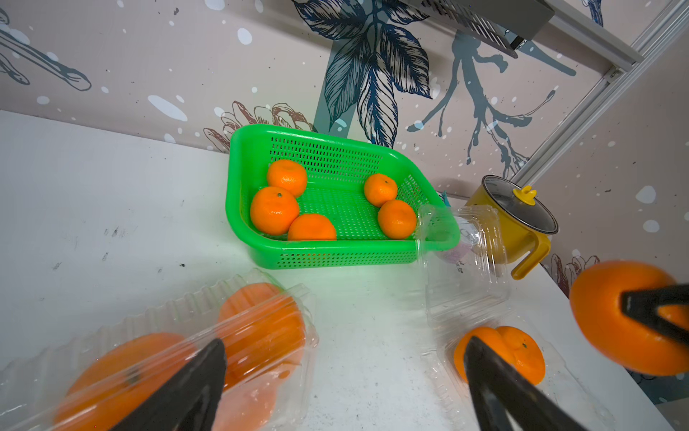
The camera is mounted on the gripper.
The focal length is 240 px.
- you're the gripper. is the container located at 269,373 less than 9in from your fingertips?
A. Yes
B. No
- A
